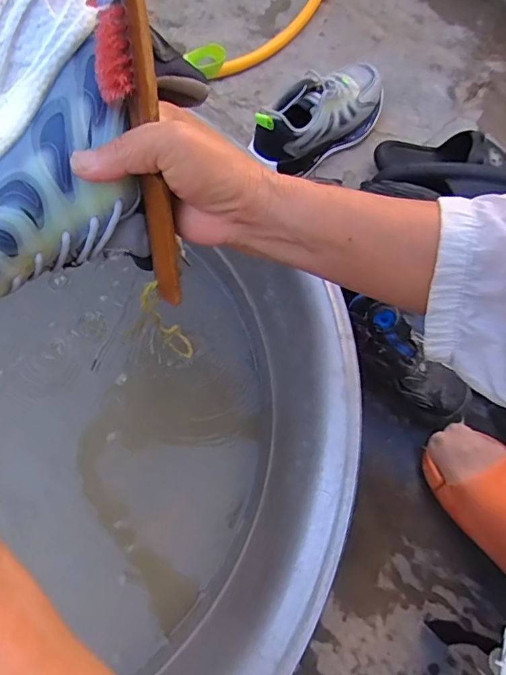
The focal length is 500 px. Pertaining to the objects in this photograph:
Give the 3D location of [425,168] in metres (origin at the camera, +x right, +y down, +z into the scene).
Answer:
(0.237, -0.234, 0.694)

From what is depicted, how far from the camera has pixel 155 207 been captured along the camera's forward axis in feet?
0.91

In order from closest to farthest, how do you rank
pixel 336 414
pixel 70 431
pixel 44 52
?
pixel 44 52
pixel 336 414
pixel 70 431

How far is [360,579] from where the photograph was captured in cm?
57.6

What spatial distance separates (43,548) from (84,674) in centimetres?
30.3

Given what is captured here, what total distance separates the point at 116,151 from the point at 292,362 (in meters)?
0.29

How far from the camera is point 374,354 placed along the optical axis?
23.44 inches

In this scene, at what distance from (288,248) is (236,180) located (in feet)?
0.19

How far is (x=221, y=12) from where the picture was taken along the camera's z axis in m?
0.94

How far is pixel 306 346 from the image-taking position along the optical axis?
18.32 inches

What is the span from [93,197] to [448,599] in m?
0.56

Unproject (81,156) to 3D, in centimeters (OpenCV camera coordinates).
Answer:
(-9.0, -9.5, 24.9)

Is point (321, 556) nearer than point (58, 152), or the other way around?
point (58, 152)

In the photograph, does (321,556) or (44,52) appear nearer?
(44,52)

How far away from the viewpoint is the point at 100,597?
1.597 feet

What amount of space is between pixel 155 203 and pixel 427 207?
6.47 inches

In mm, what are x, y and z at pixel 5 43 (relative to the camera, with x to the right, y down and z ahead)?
(-133, -158, 249)

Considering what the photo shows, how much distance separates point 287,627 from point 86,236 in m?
0.30

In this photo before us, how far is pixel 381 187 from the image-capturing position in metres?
0.67

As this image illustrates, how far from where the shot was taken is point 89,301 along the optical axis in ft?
1.96

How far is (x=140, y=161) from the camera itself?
0.25 metres

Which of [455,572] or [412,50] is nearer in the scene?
[455,572]

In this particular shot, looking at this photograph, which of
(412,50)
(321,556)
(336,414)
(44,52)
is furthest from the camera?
(412,50)
